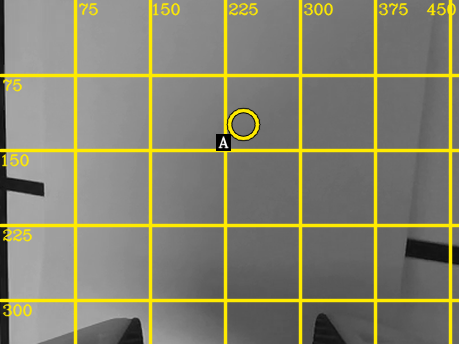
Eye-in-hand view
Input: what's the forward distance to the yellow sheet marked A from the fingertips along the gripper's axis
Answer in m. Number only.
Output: 0.029
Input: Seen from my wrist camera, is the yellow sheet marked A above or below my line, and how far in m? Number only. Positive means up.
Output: 0.037
